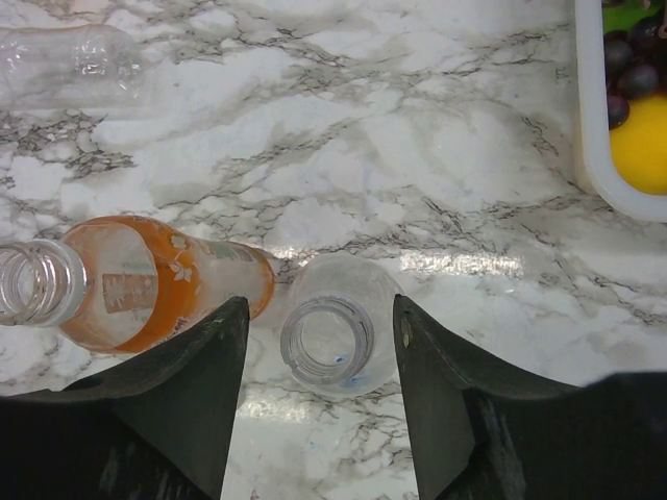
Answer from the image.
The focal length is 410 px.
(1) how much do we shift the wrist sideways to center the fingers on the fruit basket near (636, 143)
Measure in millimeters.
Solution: Right: 194 millimeters.
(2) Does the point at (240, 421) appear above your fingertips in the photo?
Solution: No.
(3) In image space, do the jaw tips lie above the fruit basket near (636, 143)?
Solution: No.
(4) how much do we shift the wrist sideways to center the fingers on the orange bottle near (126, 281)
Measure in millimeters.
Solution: Left: 74 millimeters.
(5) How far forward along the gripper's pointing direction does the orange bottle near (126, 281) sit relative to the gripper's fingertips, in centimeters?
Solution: Approx. 1.2 centimeters.
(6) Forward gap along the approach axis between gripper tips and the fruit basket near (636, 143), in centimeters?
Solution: Approx. 13.1 centimeters.
